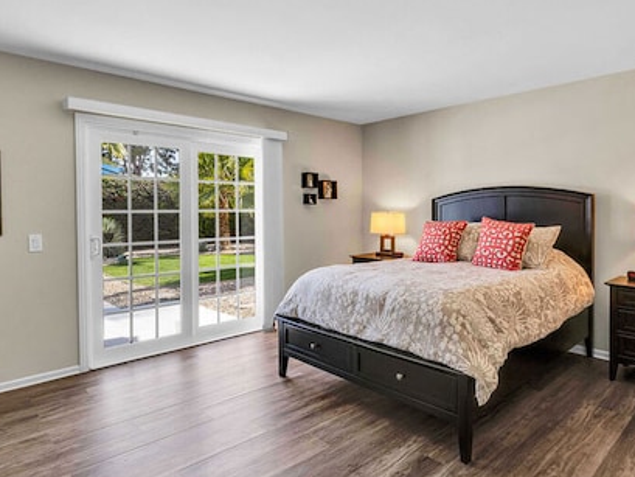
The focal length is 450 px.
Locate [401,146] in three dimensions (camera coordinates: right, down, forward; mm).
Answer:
(989, -1074, 5189)

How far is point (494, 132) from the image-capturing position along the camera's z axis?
169 inches

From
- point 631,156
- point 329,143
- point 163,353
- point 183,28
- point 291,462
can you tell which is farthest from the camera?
point 329,143

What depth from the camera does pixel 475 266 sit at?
356 cm

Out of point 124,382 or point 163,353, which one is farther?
point 163,353

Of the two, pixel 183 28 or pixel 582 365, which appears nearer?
pixel 183 28

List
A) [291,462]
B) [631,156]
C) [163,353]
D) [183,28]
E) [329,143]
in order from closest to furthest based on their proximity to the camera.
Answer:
[291,462] < [183,28] < [631,156] < [163,353] < [329,143]

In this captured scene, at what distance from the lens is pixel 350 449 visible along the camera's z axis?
7.99ft

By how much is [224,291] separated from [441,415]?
274cm

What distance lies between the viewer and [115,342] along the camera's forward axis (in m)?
3.92

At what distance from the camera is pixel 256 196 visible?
4818 mm

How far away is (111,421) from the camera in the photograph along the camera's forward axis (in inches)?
113

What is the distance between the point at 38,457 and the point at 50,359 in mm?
1231

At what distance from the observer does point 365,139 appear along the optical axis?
562 centimetres

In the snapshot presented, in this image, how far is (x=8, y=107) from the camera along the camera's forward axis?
3.30 metres

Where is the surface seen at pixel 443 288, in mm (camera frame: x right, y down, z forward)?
(746, 290, 2626)

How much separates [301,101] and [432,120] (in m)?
1.45

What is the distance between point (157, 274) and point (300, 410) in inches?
75.9

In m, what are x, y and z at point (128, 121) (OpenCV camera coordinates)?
(-1.56, -0.97, 3.84)

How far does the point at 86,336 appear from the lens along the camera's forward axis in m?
3.71

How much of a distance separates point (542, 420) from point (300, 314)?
1.70m

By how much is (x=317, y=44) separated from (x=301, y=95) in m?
1.31

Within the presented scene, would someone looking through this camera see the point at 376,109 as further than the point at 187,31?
Yes
